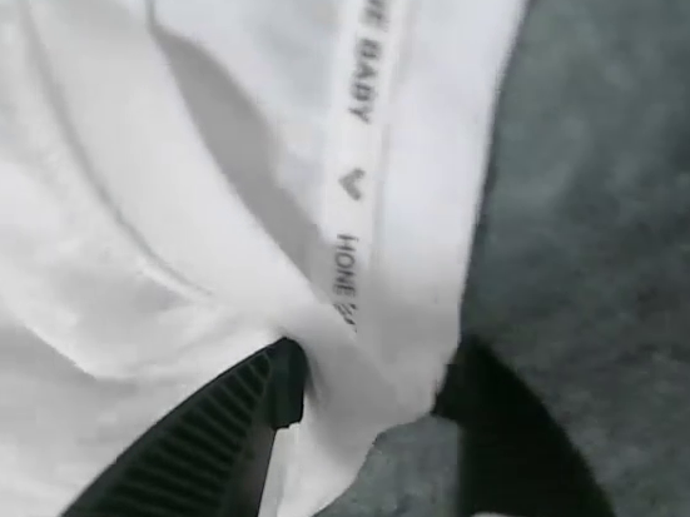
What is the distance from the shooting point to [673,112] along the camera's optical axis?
0.103 m

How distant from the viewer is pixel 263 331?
129 millimetres

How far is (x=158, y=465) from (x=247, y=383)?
26 mm

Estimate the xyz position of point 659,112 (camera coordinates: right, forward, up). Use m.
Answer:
(0.057, 0.103, 0.027)

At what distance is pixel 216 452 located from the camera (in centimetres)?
9.4

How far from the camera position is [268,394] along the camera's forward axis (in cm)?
11.0

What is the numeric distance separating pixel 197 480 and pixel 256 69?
74 millimetres

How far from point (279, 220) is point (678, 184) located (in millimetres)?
78

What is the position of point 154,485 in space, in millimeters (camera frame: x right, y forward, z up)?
(-29, 85, -34)

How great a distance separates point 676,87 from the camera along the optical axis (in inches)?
3.97

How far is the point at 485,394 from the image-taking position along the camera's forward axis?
10.8cm

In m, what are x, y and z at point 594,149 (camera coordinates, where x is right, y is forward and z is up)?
(0.047, 0.107, 0.021)

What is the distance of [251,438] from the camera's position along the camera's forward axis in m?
0.099

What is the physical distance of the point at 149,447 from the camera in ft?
0.301

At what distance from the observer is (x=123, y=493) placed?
83 millimetres
